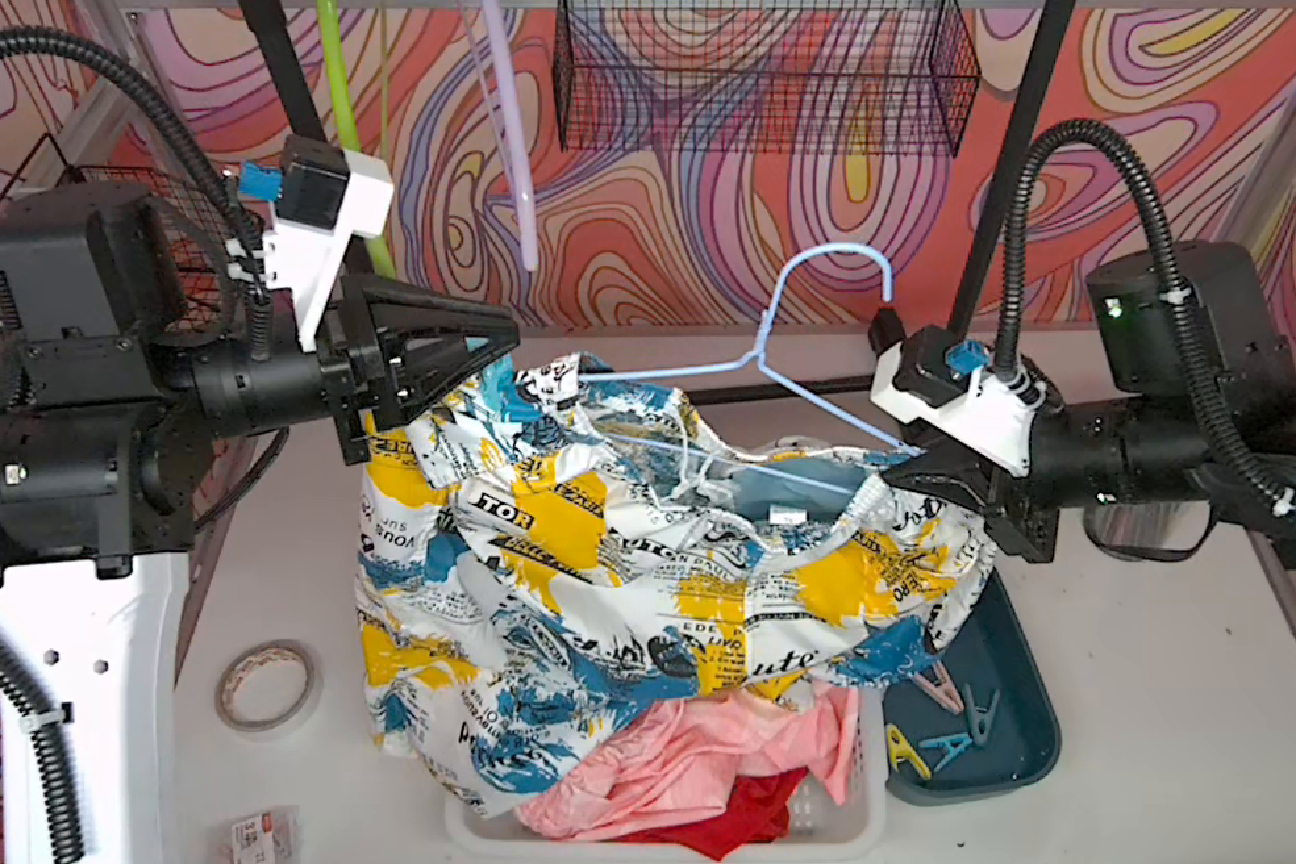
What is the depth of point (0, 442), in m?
0.383
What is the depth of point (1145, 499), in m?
0.487
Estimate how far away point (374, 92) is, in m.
1.017
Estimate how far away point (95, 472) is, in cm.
38.0
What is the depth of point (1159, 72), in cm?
100.4
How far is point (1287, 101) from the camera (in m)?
1.020
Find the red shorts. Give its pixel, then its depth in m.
(759, 809), 0.774 m
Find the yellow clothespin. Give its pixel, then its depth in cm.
(899, 750), 87.1 cm
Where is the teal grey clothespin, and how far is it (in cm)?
(979, 717), 89.0 cm
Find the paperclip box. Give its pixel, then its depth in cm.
(263, 840), 81.4 cm
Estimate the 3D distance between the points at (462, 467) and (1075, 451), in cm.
33.3
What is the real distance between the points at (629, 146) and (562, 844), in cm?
71.9
